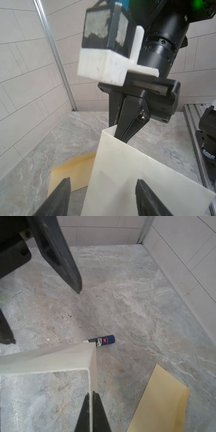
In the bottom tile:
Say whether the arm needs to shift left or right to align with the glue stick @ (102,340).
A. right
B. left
A
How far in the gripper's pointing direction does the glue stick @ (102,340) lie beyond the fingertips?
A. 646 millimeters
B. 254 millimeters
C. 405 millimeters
B
